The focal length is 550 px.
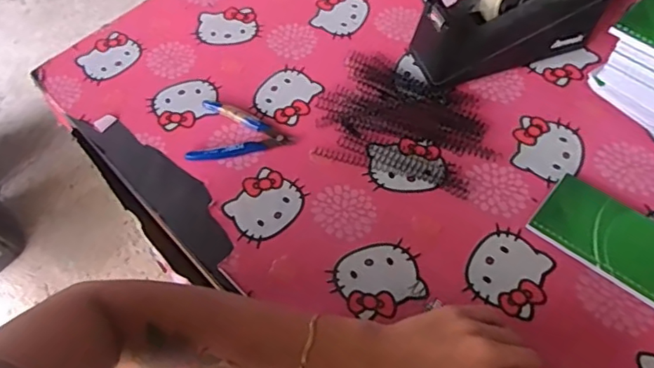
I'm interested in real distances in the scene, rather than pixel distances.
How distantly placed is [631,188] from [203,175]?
45.5cm

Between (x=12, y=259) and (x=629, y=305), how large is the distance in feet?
5.05

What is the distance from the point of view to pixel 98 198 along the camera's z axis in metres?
1.62

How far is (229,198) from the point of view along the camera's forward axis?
59.3 cm

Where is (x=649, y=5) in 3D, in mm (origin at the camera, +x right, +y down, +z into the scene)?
(322, -180, 581)

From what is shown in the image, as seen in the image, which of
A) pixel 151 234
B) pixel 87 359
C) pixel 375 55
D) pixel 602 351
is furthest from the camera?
pixel 375 55

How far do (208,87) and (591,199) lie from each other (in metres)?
0.45

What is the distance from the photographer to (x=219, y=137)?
25.11 inches

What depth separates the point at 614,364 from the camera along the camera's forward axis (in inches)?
20.05

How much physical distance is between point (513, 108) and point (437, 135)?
10.0 centimetres

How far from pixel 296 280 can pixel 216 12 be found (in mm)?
413

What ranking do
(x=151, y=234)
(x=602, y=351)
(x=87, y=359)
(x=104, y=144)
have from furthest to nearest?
(x=104, y=144)
(x=151, y=234)
(x=602, y=351)
(x=87, y=359)

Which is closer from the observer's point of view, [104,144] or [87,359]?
[87,359]

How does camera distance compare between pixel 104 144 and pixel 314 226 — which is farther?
pixel 104 144

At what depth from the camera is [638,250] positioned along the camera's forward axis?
553mm

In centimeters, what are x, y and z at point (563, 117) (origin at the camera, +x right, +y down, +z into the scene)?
(26.7, -7.7, 65.2)

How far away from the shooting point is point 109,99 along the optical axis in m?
0.67

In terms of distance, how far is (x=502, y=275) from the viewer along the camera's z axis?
21.61 inches

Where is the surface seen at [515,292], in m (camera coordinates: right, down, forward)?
(0.177, 0.103, 0.541)

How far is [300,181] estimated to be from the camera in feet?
1.98

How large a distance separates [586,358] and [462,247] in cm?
14.2

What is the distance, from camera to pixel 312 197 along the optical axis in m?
0.59
